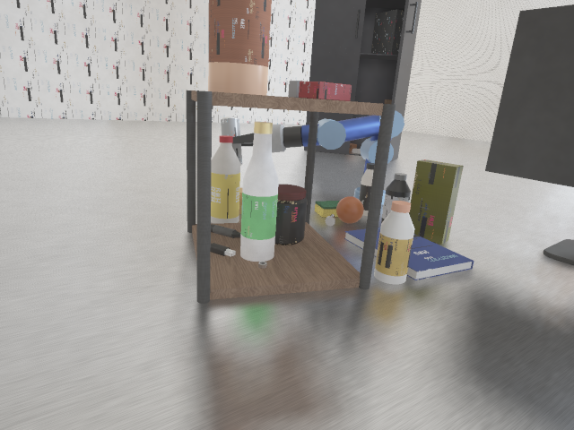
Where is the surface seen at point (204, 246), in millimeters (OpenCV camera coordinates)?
(-113, 43, 524)

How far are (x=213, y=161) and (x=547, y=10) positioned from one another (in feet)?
2.605

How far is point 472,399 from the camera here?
0.402m

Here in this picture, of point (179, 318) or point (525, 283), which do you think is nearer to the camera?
point (179, 318)

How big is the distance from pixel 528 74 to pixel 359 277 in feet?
2.131

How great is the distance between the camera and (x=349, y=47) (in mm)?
2040

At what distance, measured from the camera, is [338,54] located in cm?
206.0

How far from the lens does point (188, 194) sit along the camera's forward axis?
79.6 centimetres

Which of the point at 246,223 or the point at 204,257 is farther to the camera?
the point at 246,223

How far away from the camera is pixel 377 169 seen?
56.9cm

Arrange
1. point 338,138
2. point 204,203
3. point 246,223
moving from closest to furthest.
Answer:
point 204,203
point 246,223
point 338,138

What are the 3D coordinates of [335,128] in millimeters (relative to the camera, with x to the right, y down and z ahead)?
(127, -225, 1002)

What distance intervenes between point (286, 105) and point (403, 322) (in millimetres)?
337

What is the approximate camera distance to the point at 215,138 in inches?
100.39

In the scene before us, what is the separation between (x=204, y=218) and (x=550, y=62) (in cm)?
82.9

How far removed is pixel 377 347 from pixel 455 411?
0.114 meters

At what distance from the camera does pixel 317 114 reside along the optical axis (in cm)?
82.1

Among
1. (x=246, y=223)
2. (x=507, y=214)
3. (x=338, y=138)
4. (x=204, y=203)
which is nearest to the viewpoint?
(x=204, y=203)

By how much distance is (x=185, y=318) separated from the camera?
510mm

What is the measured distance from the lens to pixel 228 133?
1.064m

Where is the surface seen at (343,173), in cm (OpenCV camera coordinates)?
(24.0, -17.6, 162.4)

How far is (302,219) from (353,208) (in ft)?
0.730
